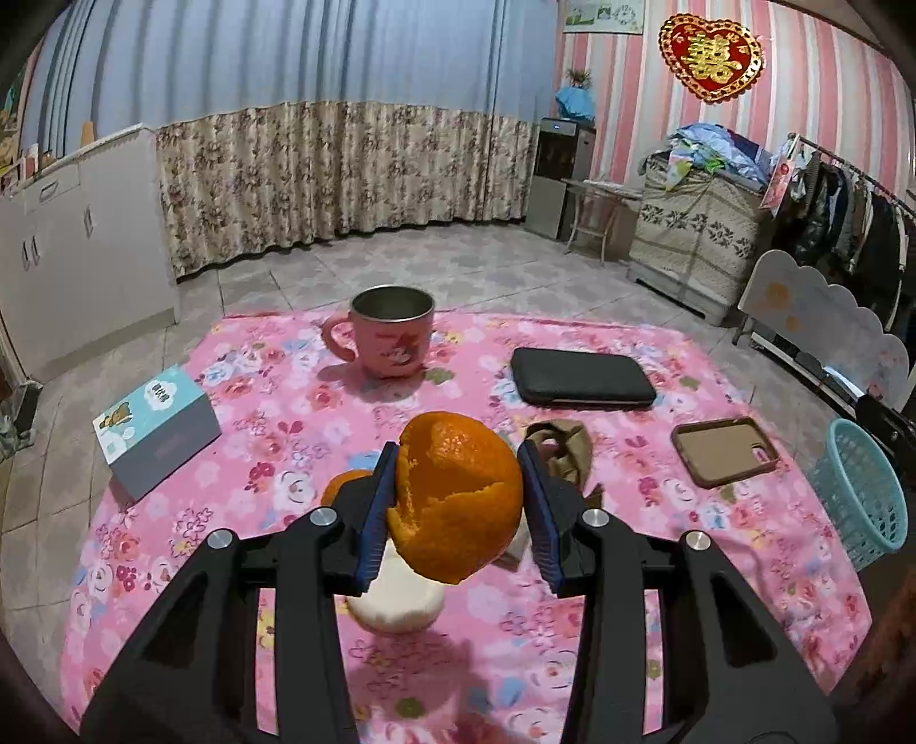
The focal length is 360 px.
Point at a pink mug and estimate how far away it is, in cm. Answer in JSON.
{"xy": [393, 332], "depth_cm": 29.7}
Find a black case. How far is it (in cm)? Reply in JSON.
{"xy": [581, 387], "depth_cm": 33.5}
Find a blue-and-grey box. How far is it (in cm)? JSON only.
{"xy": [158, 438], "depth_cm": 19.3}
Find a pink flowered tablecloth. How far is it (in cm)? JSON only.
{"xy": [275, 401], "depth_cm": 29.6}
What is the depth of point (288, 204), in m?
1.834
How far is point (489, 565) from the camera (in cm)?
19.6
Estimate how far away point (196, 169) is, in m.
1.336
